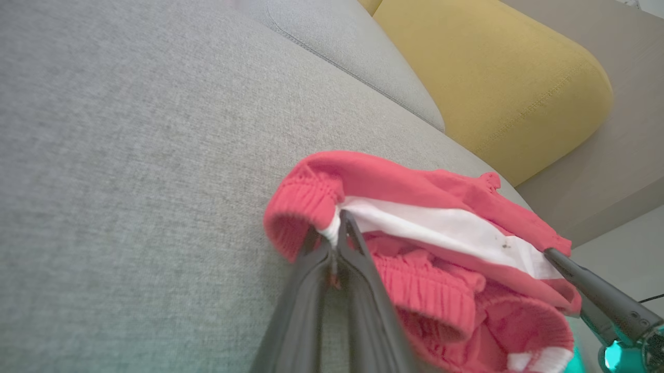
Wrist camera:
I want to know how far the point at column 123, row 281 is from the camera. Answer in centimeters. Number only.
7.4

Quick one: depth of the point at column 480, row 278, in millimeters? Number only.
118

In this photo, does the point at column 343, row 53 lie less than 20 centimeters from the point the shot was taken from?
no

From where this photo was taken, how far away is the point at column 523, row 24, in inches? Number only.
25.7

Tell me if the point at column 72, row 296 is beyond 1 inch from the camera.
yes

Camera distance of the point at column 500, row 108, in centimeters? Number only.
64.4

